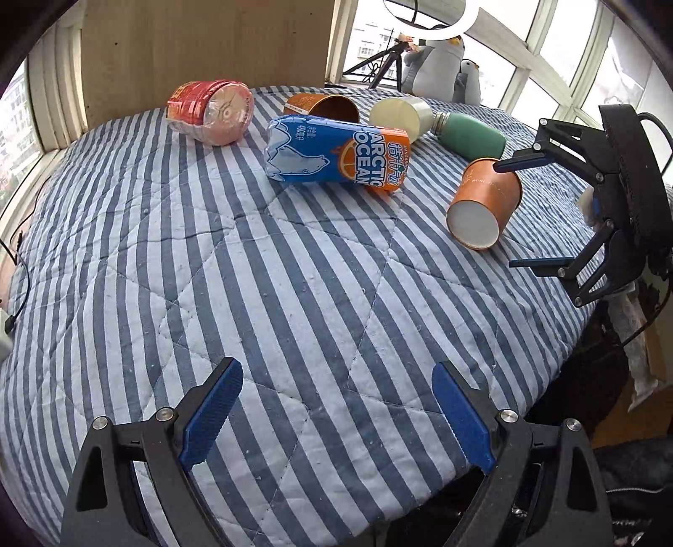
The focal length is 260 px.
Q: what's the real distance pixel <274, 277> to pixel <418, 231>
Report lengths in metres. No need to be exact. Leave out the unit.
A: 0.13
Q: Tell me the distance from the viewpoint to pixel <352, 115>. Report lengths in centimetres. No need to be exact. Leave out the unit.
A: 26
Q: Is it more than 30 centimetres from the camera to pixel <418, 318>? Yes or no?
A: no
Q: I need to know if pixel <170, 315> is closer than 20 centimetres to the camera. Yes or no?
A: yes
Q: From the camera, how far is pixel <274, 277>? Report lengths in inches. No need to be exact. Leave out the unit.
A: 7
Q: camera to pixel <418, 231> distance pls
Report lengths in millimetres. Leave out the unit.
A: 224
